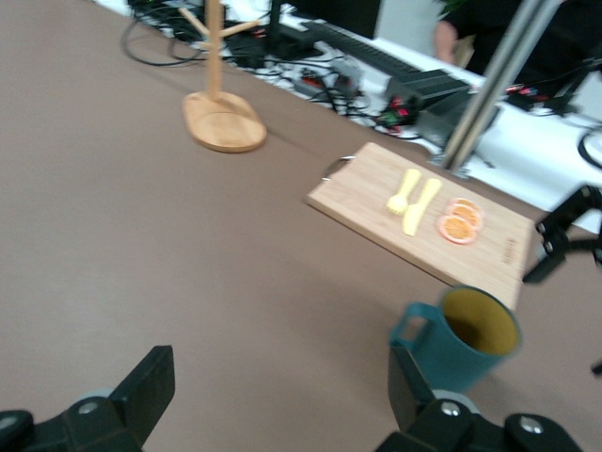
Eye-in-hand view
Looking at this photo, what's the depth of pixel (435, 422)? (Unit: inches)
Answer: ~3.9 inches
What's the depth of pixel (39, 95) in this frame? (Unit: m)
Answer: ~0.655 meters
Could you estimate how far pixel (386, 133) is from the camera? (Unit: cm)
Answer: ~79.5 centimeters
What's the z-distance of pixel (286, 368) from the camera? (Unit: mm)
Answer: ~383 millimeters
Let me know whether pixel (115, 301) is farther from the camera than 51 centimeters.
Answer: nope
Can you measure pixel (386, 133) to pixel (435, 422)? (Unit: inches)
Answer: ~29.9 inches
